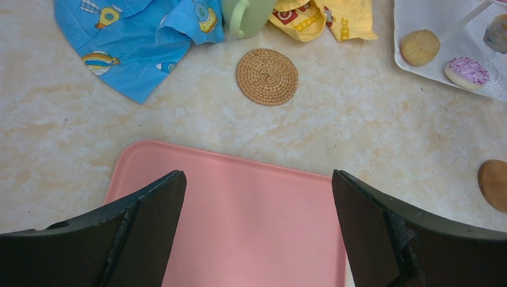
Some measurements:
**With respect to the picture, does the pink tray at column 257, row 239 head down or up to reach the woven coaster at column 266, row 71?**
up

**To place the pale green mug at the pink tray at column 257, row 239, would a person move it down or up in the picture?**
down

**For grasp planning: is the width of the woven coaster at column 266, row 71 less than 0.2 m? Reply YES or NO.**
YES

